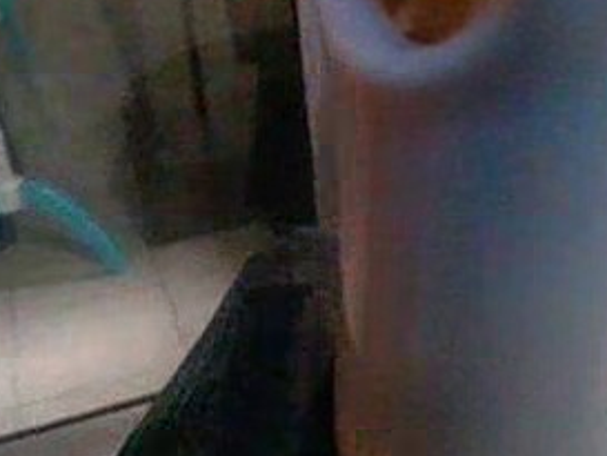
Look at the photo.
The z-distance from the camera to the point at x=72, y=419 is 98.9 centimetres.
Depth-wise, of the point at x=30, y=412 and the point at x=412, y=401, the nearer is the point at x=412, y=401.
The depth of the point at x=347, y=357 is 6.2 centimetres.
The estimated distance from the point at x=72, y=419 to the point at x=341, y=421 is 97.6 centimetres.
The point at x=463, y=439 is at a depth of 5.6 centimetres.
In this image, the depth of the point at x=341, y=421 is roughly 6.4 centimetres.
